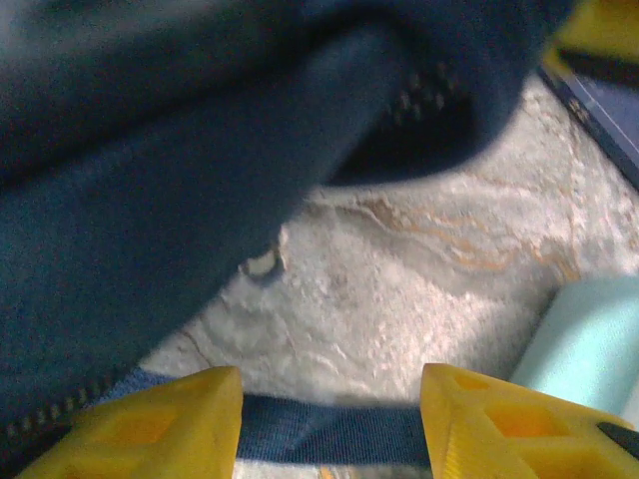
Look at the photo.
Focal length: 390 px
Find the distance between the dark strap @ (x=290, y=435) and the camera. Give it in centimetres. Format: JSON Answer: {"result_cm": 16.8}
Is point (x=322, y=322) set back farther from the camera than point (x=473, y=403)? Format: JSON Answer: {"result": true}
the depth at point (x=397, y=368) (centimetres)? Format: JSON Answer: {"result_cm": 18.5}
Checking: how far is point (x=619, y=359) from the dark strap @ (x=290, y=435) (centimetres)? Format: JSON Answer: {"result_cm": 12.9}
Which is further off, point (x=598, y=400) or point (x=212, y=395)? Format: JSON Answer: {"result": "point (x=598, y=400)"}
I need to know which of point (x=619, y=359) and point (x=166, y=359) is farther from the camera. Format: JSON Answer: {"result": "point (x=166, y=359)"}
